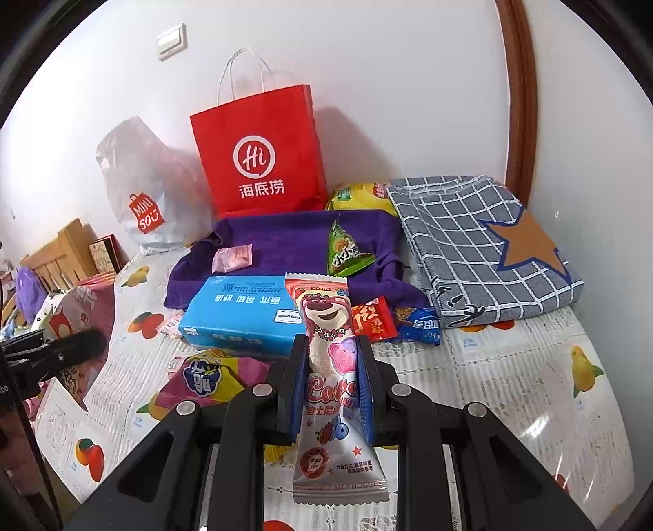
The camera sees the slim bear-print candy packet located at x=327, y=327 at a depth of 11.6 cm.
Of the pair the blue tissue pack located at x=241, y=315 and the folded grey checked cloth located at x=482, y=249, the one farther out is the folded grey checked cloth.
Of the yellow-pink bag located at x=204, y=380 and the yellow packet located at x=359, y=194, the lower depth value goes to the yellow-pink bag.
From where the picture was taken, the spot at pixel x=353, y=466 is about 7.3 cm away.
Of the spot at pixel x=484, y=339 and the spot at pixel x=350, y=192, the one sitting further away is the spot at pixel x=350, y=192.
